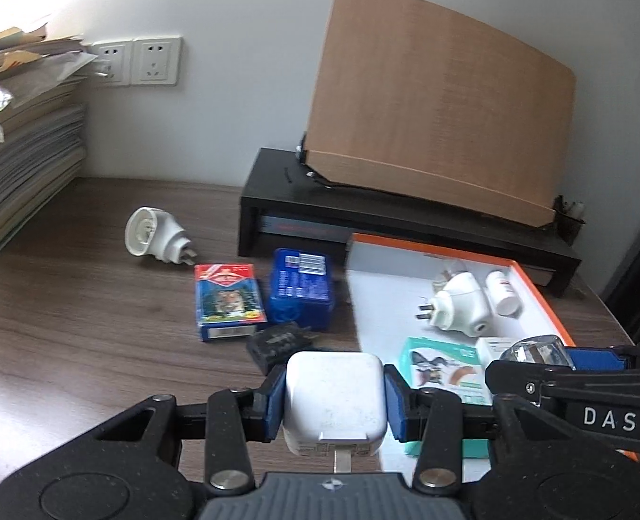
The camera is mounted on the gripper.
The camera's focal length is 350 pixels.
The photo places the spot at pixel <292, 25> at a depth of 450 mm.
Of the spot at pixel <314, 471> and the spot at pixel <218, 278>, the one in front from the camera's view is the spot at pixel <314, 471>.
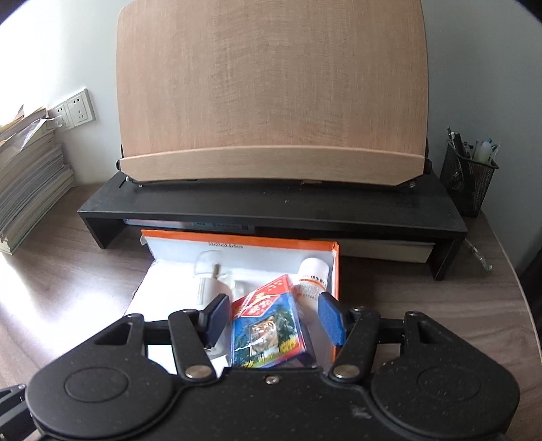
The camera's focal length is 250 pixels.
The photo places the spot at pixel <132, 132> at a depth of 285 mm.
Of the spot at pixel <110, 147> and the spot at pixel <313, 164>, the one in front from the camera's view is the spot at pixel <313, 164>.
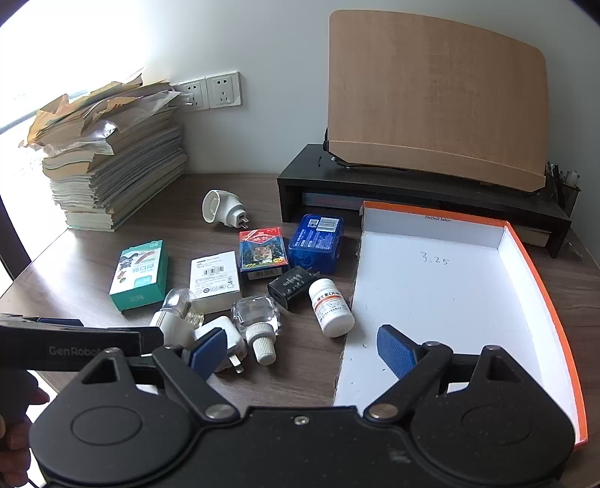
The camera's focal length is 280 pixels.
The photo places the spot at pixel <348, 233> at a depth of 412 mm.
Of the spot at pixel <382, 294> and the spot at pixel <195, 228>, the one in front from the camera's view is the spot at pixel <382, 294>.
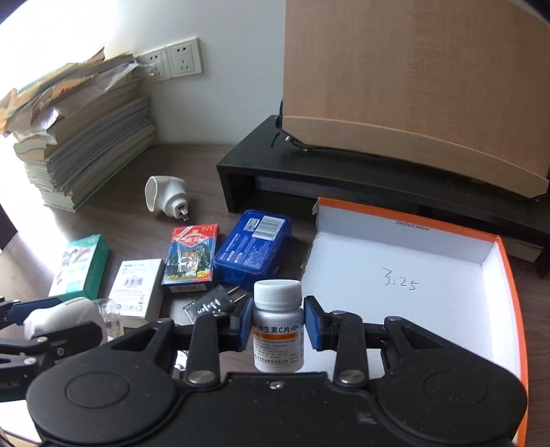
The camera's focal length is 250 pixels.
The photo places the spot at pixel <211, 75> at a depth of 425 mm.
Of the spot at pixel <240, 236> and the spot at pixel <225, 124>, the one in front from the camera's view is the spot at pixel <240, 236>.
